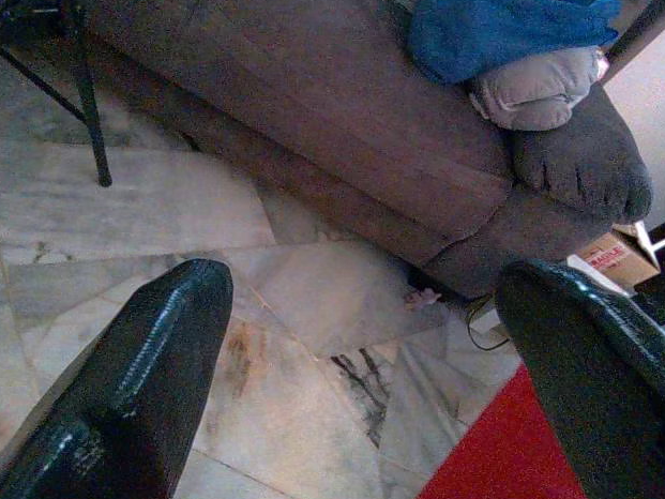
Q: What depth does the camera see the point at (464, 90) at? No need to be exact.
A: The camera is 0.92 m from the point at (464, 90).
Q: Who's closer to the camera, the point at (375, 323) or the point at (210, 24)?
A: The point at (210, 24) is nearer the lens.
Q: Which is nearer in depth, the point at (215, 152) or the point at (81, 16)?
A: The point at (81, 16) is closest.
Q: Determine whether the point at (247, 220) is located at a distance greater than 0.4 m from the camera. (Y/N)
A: Y
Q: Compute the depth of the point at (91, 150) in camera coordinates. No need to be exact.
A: Maybe 0.93 m.
